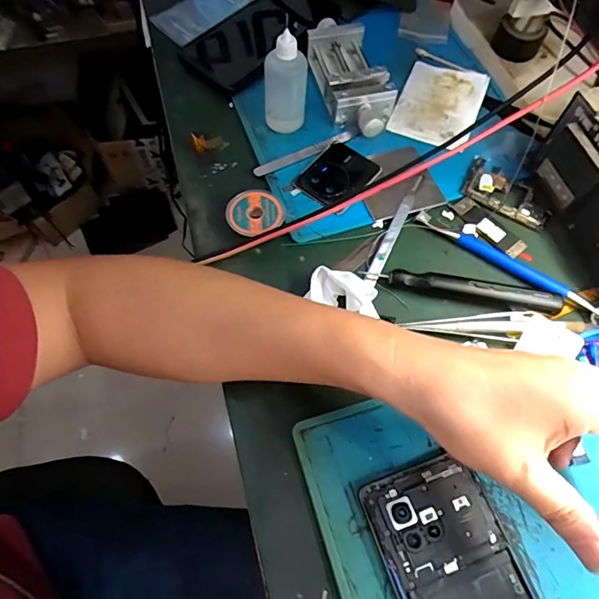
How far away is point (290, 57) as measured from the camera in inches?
13.83

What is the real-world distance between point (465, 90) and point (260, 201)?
0.760ft

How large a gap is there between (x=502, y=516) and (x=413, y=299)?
0.15 meters

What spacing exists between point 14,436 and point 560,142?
1.09 meters

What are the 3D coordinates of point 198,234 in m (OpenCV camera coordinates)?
(-0.081, -0.052, 0.363)

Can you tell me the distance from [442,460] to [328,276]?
0.476ft

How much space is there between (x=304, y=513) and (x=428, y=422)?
0.11m

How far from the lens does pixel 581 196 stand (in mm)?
336

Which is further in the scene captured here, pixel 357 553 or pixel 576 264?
pixel 576 264

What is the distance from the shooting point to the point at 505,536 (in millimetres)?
267

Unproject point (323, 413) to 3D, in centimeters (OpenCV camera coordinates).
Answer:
(1.6, 7.5, 30.0)

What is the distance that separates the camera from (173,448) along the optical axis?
100.8 cm

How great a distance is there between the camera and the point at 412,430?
11.75 inches

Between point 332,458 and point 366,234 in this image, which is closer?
point 332,458

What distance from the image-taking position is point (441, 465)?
0.28m

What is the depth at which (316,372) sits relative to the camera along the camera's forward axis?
0.26 metres

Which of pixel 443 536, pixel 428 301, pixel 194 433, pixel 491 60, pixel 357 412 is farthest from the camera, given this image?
pixel 194 433

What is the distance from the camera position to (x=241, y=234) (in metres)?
0.35

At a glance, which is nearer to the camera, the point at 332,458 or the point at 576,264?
the point at 332,458

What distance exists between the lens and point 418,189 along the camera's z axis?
1.275 ft

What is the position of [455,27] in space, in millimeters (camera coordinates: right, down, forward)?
(161, -280, 470)

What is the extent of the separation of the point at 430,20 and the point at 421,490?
0.46 meters

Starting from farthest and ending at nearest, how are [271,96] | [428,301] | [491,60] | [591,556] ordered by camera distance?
[491,60] > [271,96] > [428,301] > [591,556]
